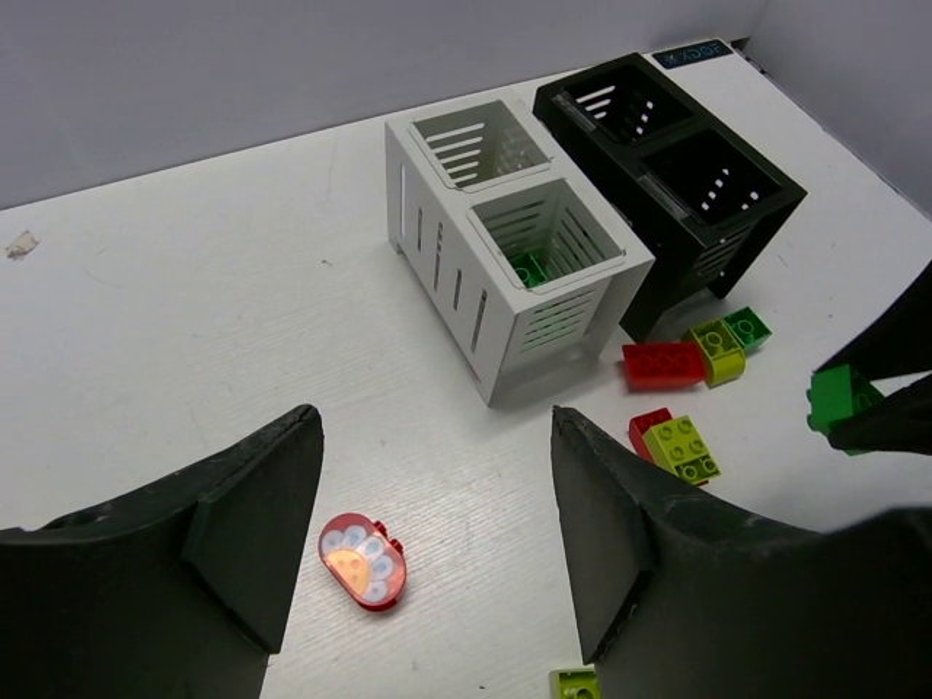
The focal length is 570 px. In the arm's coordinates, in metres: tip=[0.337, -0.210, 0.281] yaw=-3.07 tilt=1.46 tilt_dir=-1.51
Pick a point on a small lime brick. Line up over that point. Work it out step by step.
Small lime brick: at (723, 356)
Spot straight below the gripper: (413, 601)
Offset right in the image ~ 0.240 m
Offset up in the image ~ 0.184 m
Image right, in the arm's axes = (cos(yaw), sin(yaw)) = (cos(-3.07), sin(-3.07)) = (-0.997, -0.072)
Image up, in the arm's axes = (-sin(yaw), cos(yaw)) = (0.072, -0.997)
Move = offset right * image right + offset up * image up = 0.240 * (-0.997, -0.072) + 0.184 * (0.072, -0.997) = (-0.226, -0.201) m
Target = tip + move = (0.337, -0.210) + (-0.226, -0.201) = (0.111, -0.411) m
Length of the move = sqrt((-0.226)**2 + (-0.201)**2) = 0.302 m
Already lined up (within 0.02 m)? 0.302 >= 0.02, so no
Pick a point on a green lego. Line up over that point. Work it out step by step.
Green lego: at (749, 328)
Spot straight below the gripper: (413, 601)
Offset right in the image ~ 0.272 m
Offset up in the image ~ 0.215 m
Image right, in the arm's axes = (cos(yaw), sin(yaw)) = (cos(-3.07), sin(-3.07)) = (-0.997, -0.072)
Image up, in the arm's axes = (-sin(yaw), cos(yaw)) = (0.072, -0.997)
Move = offset right * image right + offset up * image up = 0.272 * (-0.997, -0.072) + 0.215 * (0.072, -0.997) = (-0.256, -0.234) m
Target = tip + move = (0.337, -0.210) + (-0.256, -0.234) = (0.081, -0.444) m
Length of the move = sqrt((-0.256)**2 + (-0.234)**2) = 0.347 m
Already lined up (within 0.02 m)? 0.347 >= 0.02, so no
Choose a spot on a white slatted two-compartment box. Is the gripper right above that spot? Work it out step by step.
White slatted two-compartment box: at (526, 261)
Spot straight below the gripper: (413, 601)
Offset right in the image ~ 0.075 m
Offset up in the image ~ 0.240 m
Image right, in the arm's axes = (cos(yaw), sin(yaw)) = (cos(-3.07), sin(-3.07)) = (-0.997, -0.072)
Image up, in the arm's axes = (-sin(yaw), cos(yaw)) = (0.072, -0.997)
Move = offset right * image right + offset up * image up = 0.075 * (-0.997, -0.072) + 0.240 * (0.072, -0.997) = (-0.057, -0.245) m
Target = tip + move = (0.337, -0.210) + (-0.057, -0.245) = (0.280, -0.455) m
Length of the move = sqrt((-0.057)**2 + (-0.245)**2) = 0.252 m
Lined up (within 0.02 m)? 0.252 >= 0.02, so no
